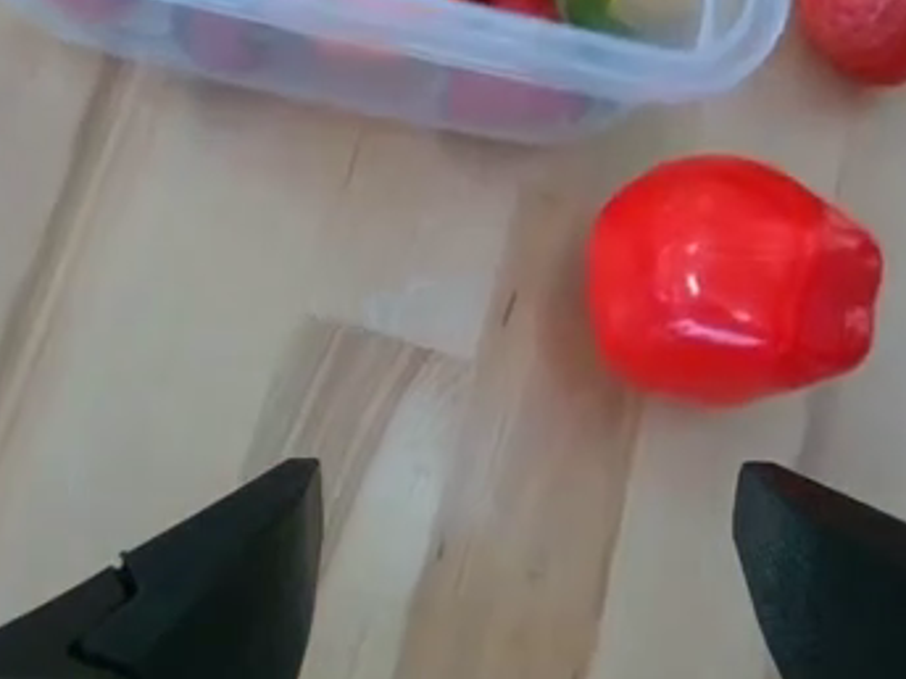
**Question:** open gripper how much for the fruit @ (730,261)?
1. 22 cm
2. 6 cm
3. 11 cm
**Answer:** 2

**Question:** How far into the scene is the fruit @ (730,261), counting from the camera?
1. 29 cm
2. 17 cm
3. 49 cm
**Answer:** 2

